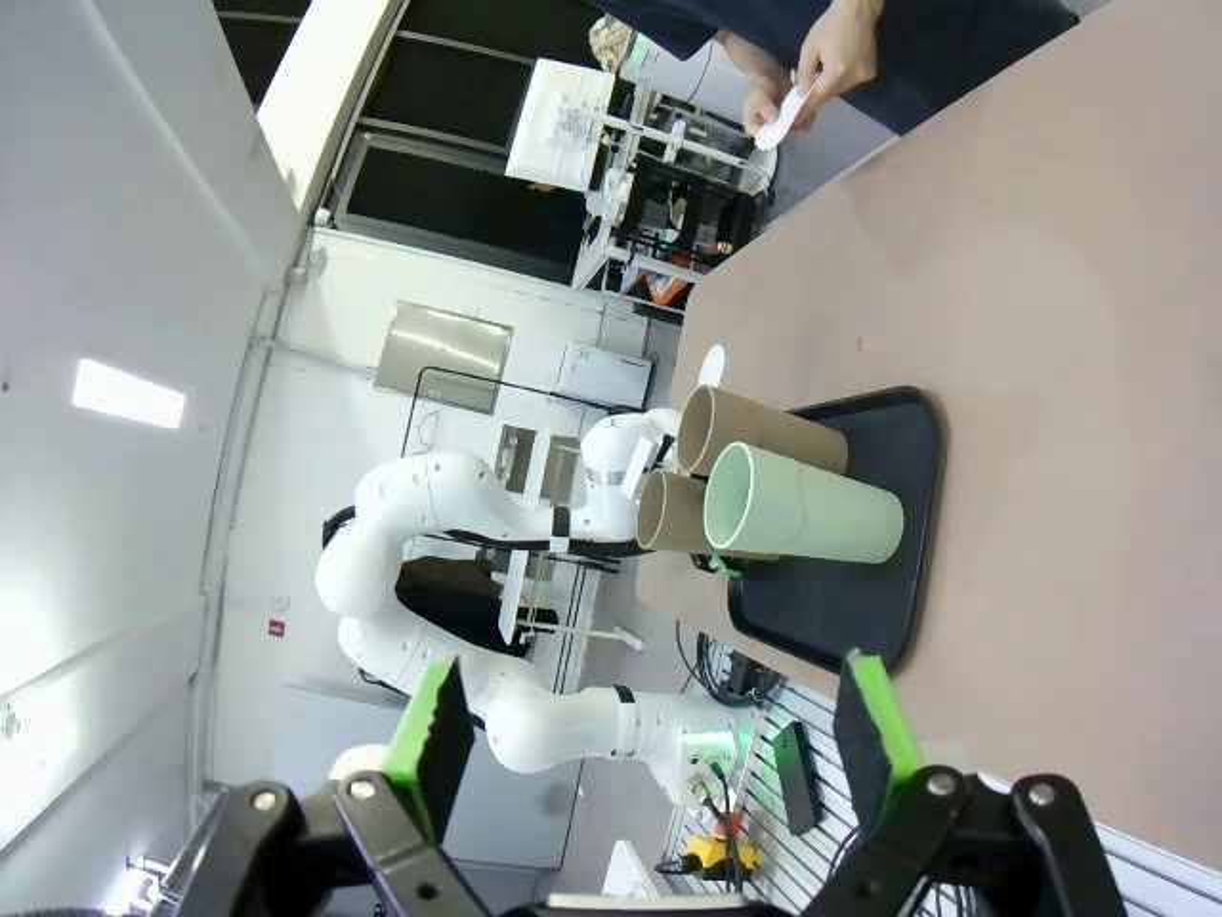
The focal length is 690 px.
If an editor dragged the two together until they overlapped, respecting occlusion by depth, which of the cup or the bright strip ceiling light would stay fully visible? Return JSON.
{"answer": "the cup"}
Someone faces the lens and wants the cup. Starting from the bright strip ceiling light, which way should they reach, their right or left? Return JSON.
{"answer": "left"}
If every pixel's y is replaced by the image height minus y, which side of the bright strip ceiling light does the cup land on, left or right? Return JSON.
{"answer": "right"}
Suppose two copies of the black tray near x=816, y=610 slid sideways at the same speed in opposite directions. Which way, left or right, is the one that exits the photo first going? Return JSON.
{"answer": "right"}
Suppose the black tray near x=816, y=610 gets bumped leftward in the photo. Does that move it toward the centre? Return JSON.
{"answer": "yes"}
